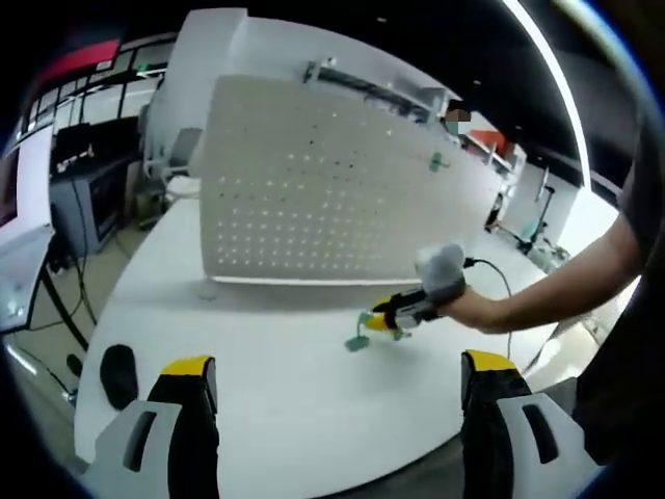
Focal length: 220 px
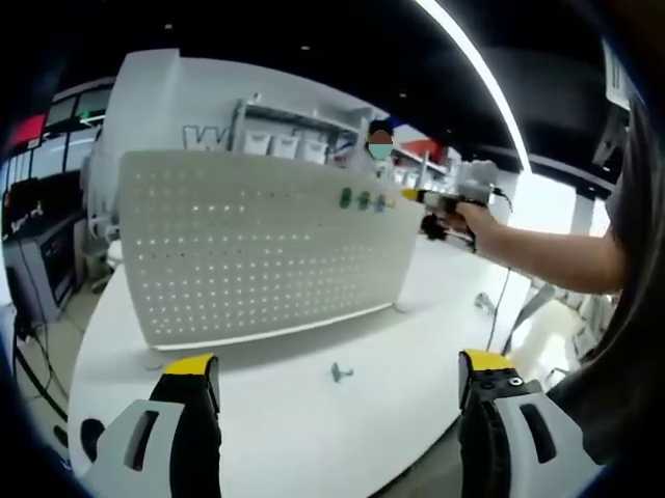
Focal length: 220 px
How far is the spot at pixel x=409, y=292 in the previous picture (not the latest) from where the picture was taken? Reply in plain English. Relative to the camera, the spot at pixel x=409, y=292 in the previous picture (not the latest) sits at a depth of 14.9 inches.
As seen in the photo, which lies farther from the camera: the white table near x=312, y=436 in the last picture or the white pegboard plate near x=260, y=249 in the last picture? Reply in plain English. Comparing the white pegboard plate near x=260, y=249 in the last picture and the white table near x=312, y=436 in the last picture, the more distant object is the white pegboard plate.
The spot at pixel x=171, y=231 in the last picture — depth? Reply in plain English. Looking through the camera, the spot at pixel x=171, y=231 in the last picture is about 10.9 inches away.
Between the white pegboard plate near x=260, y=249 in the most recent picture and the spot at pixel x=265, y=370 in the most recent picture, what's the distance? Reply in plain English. A string stretched from the white pegboard plate near x=260, y=249 in the most recent picture to the spot at pixel x=265, y=370 in the most recent picture would measure 9.0 inches.
